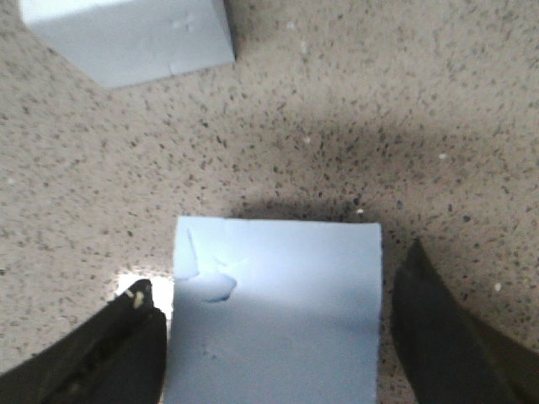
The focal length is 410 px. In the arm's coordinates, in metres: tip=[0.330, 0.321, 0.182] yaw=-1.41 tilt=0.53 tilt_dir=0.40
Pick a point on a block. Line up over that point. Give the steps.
Block: pixel (286, 354)
Where the gripper would land: (277, 306)
Gap right in the image ~ 0.003 m
Gap up in the image ~ -0.012 m
Image right, in the arm's axes = (cos(yaw), sin(yaw)) = (cos(-1.41), sin(-1.41)) = (0.160, -0.987)
Image up, in the arm's axes = (-sin(yaw), cos(yaw)) = (0.987, 0.160)
Move = gap right * image right + gap up * image up = 0.003 * (0.160, -0.987) + (-0.012) * (0.987, 0.160) = (-0.011, -0.005) m
Goal = tip + move = (0.330, 0.321) + (-0.011, -0.005) = (0.319, 0.316) m
Length of the move = sqrt((-0.011)**2 + (-0.005)**2) = 0.012 m
Lined up before moving (within 0.02 m)? 0.012 < 0.02, so yes
